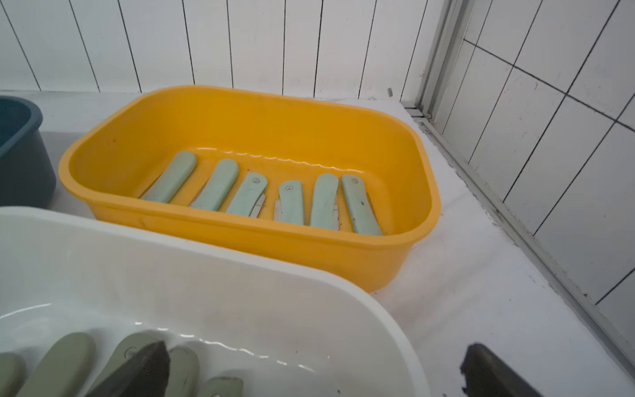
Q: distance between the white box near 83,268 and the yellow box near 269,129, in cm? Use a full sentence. The white box near 83,268 and the yellow box near 269,129 are 18.5 centimeters apart.
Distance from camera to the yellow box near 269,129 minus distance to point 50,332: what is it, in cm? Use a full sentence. Relative to point 50,332, the yellow box near 269,129 is further back by 13.1 centimeters.
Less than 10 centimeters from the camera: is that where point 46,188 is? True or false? False.
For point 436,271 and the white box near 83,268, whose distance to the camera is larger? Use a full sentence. Of point 436,271 and the white box near 83,268, the one farther from the camera is point 436,271.
